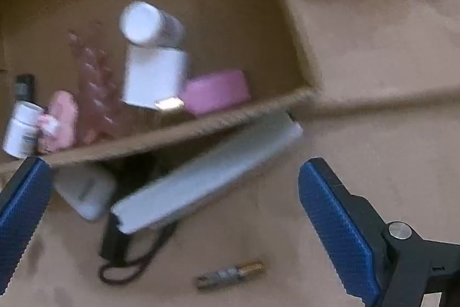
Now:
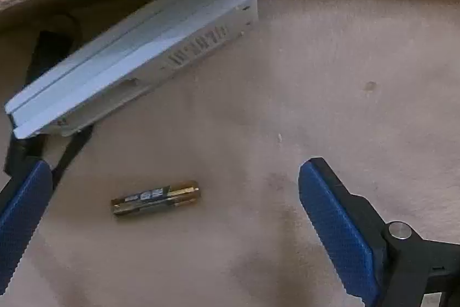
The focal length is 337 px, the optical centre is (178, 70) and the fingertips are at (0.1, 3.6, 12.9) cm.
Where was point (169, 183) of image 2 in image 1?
[240, 263]
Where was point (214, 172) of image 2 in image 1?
[275, 253]
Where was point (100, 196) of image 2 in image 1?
[186, 274]
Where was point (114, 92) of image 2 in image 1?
[198, 201]
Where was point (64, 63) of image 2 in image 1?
[159, 181]
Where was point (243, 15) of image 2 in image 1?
[292, 144]
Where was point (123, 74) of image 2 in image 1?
[206, 190]
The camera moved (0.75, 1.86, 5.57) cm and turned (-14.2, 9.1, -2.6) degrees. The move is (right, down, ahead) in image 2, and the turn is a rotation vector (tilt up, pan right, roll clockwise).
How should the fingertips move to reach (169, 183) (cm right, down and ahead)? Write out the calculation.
Match in image 1: (240, 263)
Lens distortion: too large to triangulate
Depth by eye ≈ 15.3 cm
Right of the camera ≈ -0.4 cm
Down from the camera ≈ 5.4 cm
Offset = (right, down, depth) − fingertips = (-0.4, 5.4, 15.3) − (0.1, 3.6, 12.9) = (-0.5, 1.8, 2.4) cm
Between the fingers? no
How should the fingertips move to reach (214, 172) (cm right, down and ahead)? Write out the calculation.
Match in image 1: (275, 253)
Lens distortion: too large to triangulate
Depth by eye ≈ 14.8 cm
Right of the camera ≈ 1.7 cm
Down from the camera ≈ 4.7 cm
Offset = (right, down, depth) − fingertips = (1.7, 4.7, 14.8) − (0.1, 3.6, 12.9) = (1.6, 1.1, 1.9) cm
Between the fingers? no
